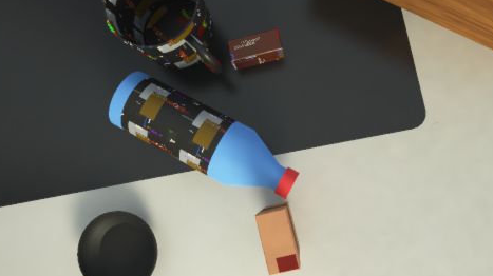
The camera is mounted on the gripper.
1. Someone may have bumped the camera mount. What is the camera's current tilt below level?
81°.
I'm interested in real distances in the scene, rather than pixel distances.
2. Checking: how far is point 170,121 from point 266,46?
5.0 inches.
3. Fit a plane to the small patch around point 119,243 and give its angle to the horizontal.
0°.
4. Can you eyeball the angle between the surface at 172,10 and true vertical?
90°.
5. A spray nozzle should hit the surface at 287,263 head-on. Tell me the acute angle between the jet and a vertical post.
0°.
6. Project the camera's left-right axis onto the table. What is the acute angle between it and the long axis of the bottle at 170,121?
28°.
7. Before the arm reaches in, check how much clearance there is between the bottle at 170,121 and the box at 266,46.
2.1 inches.
